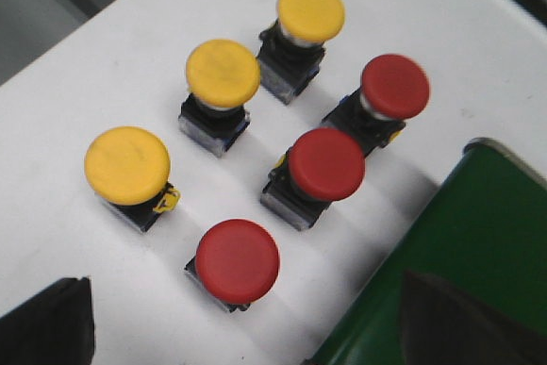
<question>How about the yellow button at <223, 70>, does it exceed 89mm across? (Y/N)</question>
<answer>N.</answer>
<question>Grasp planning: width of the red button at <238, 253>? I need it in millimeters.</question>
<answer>Best guess: 38mm.</answer>
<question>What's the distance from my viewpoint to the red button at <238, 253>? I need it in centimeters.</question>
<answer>Roughly 20.7cm.</answer>
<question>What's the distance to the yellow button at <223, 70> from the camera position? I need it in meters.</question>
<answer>It's 0.231m away.</answer>
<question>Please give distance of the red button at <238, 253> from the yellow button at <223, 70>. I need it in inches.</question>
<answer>About 3.6in apart.</answer>
